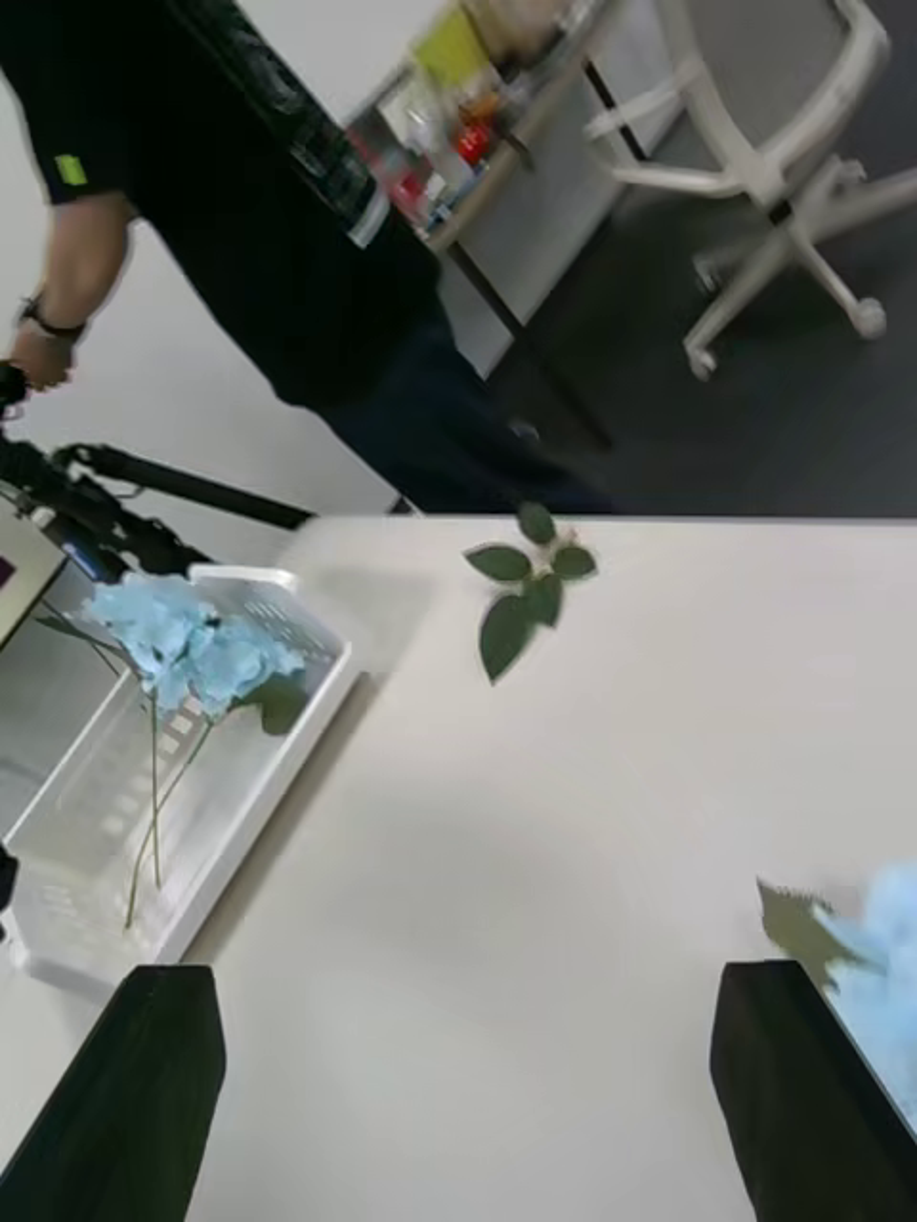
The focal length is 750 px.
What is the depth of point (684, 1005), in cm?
34.2
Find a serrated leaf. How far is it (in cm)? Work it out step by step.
Location: (505, 634)
Endpoints: (480, 639), (530, 639)
Apparent span = 530 − 480 = 50 px
Physical span ≈ 4.0 cm
Depth = focal length × physical span / apparent span = 750 × 4.0 / 50 = 60.0 cm
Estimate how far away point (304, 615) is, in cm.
67.4
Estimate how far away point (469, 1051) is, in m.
0.399
